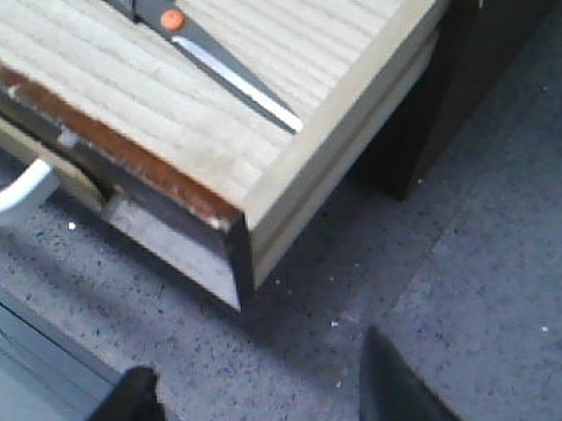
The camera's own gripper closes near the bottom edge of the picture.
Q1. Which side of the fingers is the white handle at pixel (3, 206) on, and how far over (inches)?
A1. Estimate: 3.6 in left.

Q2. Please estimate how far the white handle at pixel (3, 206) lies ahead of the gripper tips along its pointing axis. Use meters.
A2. Looks like 0.141 m.

